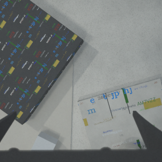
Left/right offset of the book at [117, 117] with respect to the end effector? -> 6.7 cm to the right.
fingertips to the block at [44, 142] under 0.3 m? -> Yes.
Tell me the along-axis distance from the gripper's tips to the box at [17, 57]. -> 14.6 cm.
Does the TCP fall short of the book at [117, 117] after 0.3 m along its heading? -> No.
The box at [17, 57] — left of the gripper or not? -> Yes.
